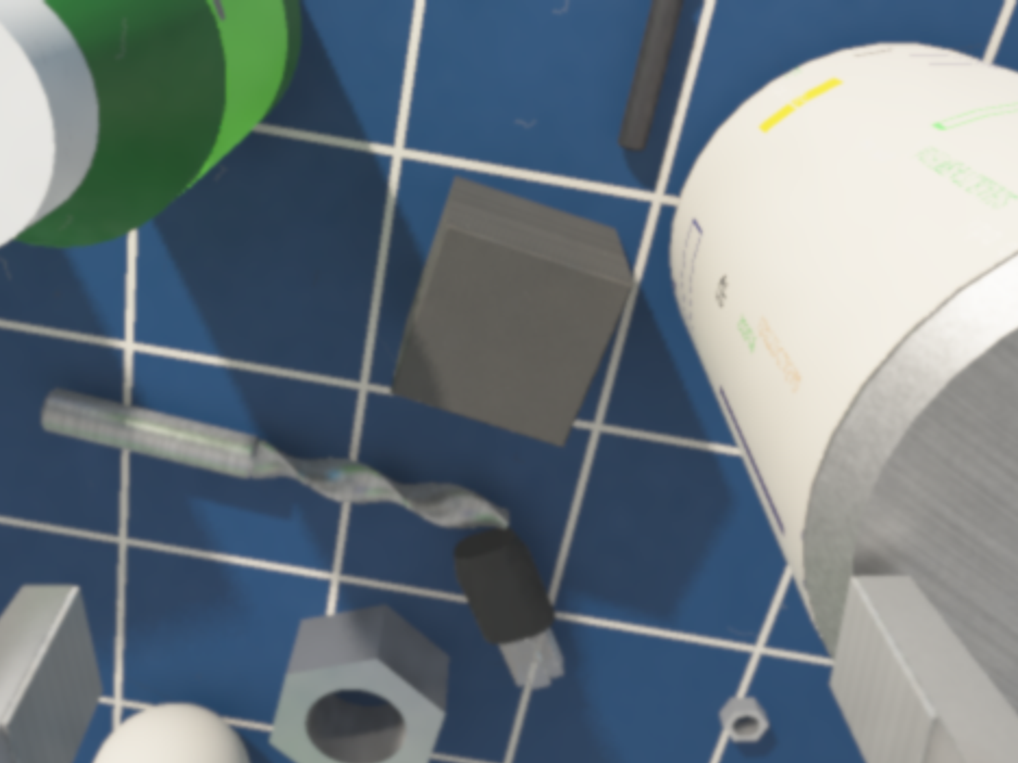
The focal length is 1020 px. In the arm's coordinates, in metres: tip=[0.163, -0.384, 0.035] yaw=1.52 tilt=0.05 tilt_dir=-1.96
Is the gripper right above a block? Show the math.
Block: at (512, 314)
Where the gripper would land: (478, 347)
Gap right in the image ≈ 0.007 m
Gap up in the image ≈ 0.006 m
Image right, in the arm's axes = (cos(yaw), sin(yaw)) = (cos(1.52), sin(1.52)) = (0.051, 0.999)
Image up, in the arm's axes = (-sin(yaw), cos(yaw)) = (-0.999, 0.051)
Move = gap right × image right + gap up × image up = 0.007 × (0.051, 0.999) + 0.006 × (-0.999, 0.051) = (-0.006, 0.007) m
New position = tip + move = (0.163, -0.384) + (-0.006, 0.007) = (0.157, -0.377) m
Distance to move = √((-0.006)² + 0.007²) = 0.009 m
Lined up (within 0.02 m)? 0.009 < 0.02, so yes
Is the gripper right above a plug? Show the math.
Plug: at (510, 603)
Where the gripper would land: (478, 347)
Gap right in the image ≈ 0.007 m
Gap up in the image ≈ -0.074 m
Image right, in the arm's axes = (cos(yaw), sin(yaw)) = (cos(1.52), sin(1.52)) = (0.051, 0.999)
Image up, in the arm's axes = (-sin(yaw), cos(yaw)) = (-0.999, 0.051)
Move = gap right × image right + gap up × image up = 0.007 × (0.051, 0.999) + (-0.074) × (-0.999, 0.051) = (0.074, 0.003) m
New position = tip + move = (0.163, -0.384) + (0.074, 0.003) = (0.237, -0.381) m
Distance to move = √(0.074² + 0.003²) = 0.074 m
Lined up (within 0.02 m)? 0.074 ≥ 0.02, so no
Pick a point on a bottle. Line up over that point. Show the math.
Bottle: at (20, 111)
Where the gripper would land: (478, 347)
Gap right in the image ≈ -0.046 m
Gap up in the image ≈ 0.055 m
Image right, in the arm's axes = (cos(yaw), sin(yaw)) = (cos(1.52), sin(1.52)) = (0.051, 0.999)
Image up, in the arm's axes = (-sin(yaw), cos(yaw)) = (-0.999, 0.051)
Move = gap right × image right + gap up × image up = -0.046 × (0.051, 0.999) + 0.055 × (-0.999, 0.051) = (-0.057, -0.043) m
New position = tip + move = (0.163, -0.384) + (-0.057, -0.043) = (0.106, -0.427) m
Distance to move = √((-0.057)² + (-0.043)²) = 0.071 m
Lined up to begin with (within 0.02 m)? 0.071 ≥ 0.02, so no
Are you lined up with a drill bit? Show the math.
Drill bit: at (257, 459)
Where the gripper would land: (478, 347)
Gap right in the image ≈ -0.050 m
Gap up in the image ≈ -0.040 m
Image right, in the arm's axes = (cos(yaw), sin(yaw)) = (cos(1.52), sin(1.52)) = (0.051, 0.999)
Image up, in the arm's axes = (-sin(yaw), cos(yaw)) = (-0.999, 0.051)
Move = gap right × image right + gap up × image up = -0.050 × (0.051, 0.999) + (-0.040) × (-0.999, 0.051) = (0.037, -0.052) m
New position = tip + move = (0.163, -0.384) + (0.037, -0.052) = (0.200, -0.436) m
Distance to move = √(0.037² + (-0.052)²) = 0.064 m
Lined up (within 0.02 m)? 0.064 ≥ 0.02, so no
